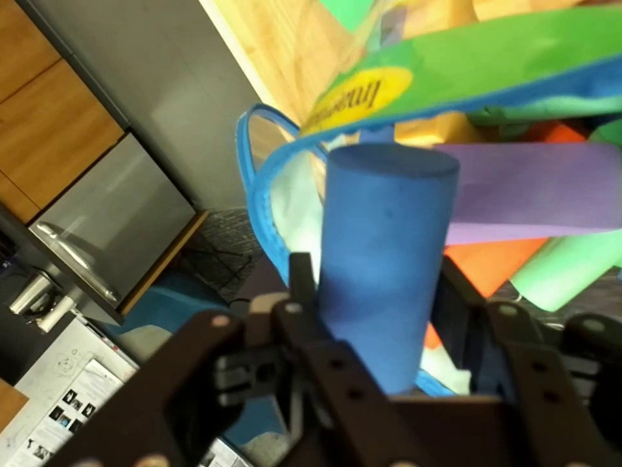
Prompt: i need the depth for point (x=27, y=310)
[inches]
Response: 101.8 in

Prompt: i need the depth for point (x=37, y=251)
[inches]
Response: 89.1 in

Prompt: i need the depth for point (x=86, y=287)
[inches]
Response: 91.9 in

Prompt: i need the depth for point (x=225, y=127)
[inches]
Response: 87.2 in

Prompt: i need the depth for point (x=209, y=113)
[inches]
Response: 86.8 in

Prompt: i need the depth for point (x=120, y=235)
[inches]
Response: 97.7 in

